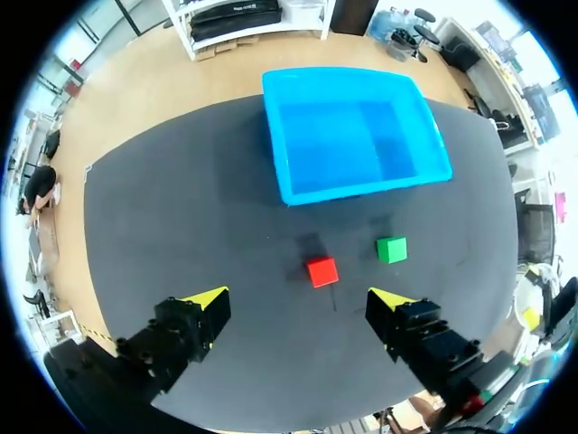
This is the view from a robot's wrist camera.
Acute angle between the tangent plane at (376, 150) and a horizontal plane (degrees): 1
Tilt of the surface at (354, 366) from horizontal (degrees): 0
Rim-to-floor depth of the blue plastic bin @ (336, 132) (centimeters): 6.8
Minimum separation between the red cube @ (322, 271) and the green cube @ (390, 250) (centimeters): 6.7
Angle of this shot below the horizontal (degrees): 86
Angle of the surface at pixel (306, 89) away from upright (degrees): 4
